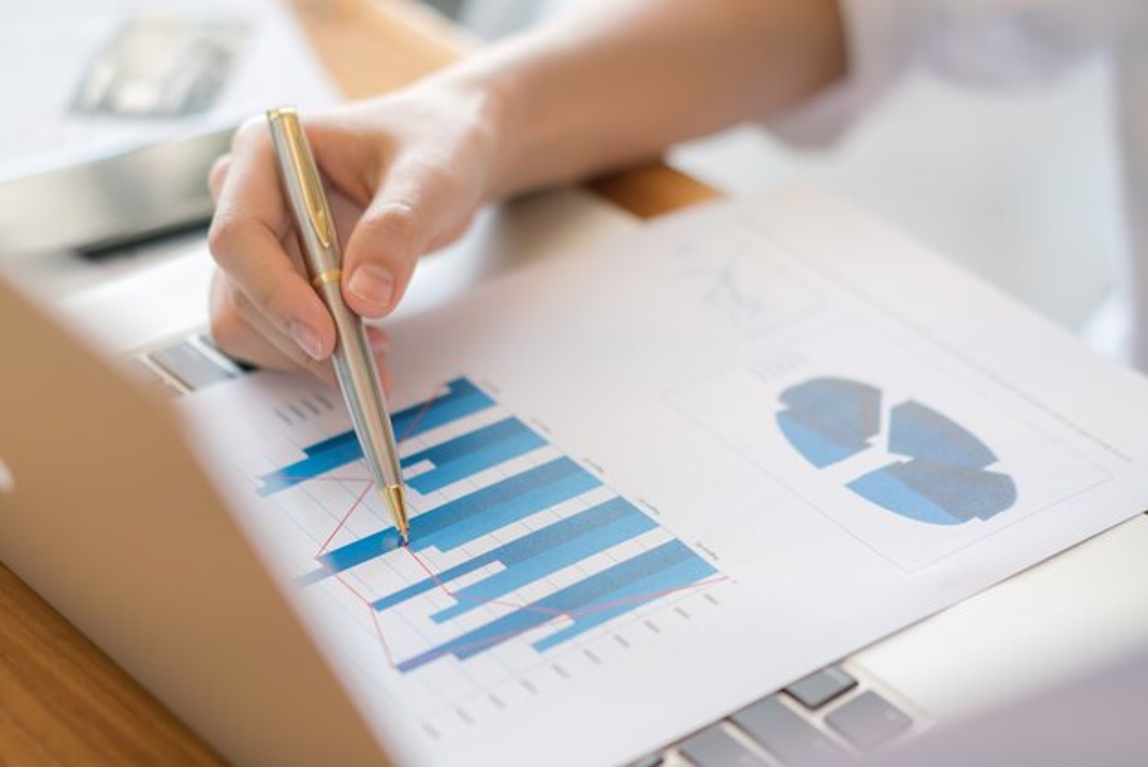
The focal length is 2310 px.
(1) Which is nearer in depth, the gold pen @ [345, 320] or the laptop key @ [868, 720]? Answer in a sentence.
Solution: The laptop key is closer to the camera.
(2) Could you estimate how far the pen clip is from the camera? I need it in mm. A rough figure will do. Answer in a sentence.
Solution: I'd say 645 millimeters.
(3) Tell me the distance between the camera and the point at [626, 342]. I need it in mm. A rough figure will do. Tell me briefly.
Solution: Looks like 668 millimeters.
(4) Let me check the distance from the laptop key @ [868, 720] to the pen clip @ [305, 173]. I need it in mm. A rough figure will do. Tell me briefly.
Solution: About 228 millimeters, straight-line.
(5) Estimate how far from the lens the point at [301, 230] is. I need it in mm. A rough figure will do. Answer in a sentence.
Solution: The point at [301, 230] sits about 637 millimeters away.
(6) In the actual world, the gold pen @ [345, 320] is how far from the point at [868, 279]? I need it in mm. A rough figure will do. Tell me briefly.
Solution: Roughly 167 millimeters.
